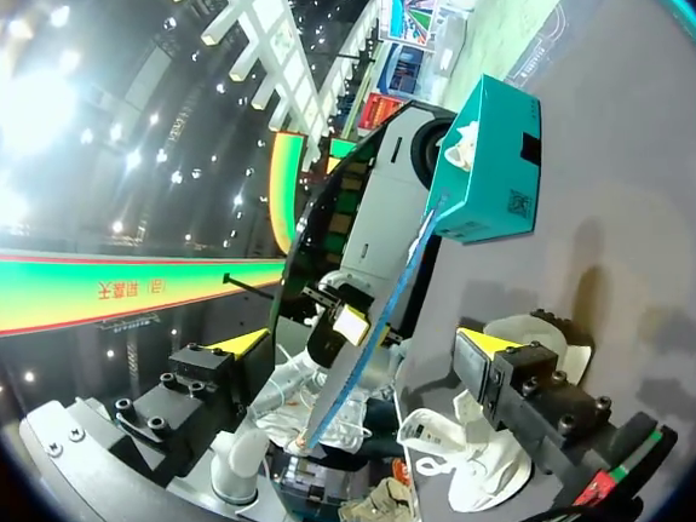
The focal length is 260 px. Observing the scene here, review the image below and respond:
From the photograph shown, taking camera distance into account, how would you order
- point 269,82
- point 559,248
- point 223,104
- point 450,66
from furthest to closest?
point 269,82 > point 223,104 > point 450,66 > point 559,248

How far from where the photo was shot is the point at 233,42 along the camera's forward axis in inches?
169.11

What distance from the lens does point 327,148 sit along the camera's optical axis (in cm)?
669.0

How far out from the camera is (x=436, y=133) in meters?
2.616

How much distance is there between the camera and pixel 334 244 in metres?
2.850

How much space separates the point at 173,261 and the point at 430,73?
26.137ft

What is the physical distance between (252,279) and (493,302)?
7363 millimetres

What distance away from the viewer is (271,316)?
286.5cm

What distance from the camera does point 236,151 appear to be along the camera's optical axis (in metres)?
6.067

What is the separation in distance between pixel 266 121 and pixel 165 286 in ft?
17.508

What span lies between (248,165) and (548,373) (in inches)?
299.79

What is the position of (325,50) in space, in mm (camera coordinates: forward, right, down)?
(6163, -869, -6689)

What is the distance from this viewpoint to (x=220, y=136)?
5.413 m

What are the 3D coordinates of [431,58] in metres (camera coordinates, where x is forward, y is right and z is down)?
(4.922, 2.122, -5.278)

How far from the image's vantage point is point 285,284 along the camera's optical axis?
111.19 inches

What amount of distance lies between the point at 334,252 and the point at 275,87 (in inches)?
238.54

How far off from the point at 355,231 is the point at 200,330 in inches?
233.21

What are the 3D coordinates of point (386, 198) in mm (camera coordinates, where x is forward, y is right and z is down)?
(2652, 409, -669)

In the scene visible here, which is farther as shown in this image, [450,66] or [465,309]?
[450,66]

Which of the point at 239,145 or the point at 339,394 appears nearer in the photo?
the point at 339,394

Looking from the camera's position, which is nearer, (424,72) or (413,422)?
(413,422)

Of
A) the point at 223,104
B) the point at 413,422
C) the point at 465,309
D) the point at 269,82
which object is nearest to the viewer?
the point at 413,422

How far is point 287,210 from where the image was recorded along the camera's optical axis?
679.9cm
